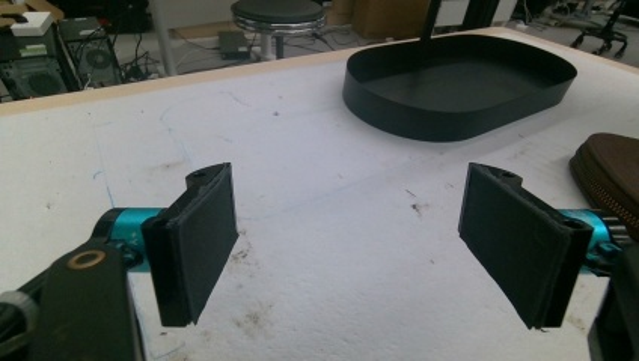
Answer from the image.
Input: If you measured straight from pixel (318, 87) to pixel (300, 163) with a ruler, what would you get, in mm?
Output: 140 mm
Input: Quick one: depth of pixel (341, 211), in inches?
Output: 8.5 in
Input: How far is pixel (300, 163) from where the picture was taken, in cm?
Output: 25.3 cm
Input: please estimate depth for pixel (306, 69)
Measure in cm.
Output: 39.5 cm
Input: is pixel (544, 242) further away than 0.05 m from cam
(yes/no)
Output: yes
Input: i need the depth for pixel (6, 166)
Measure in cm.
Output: 22.7 cm
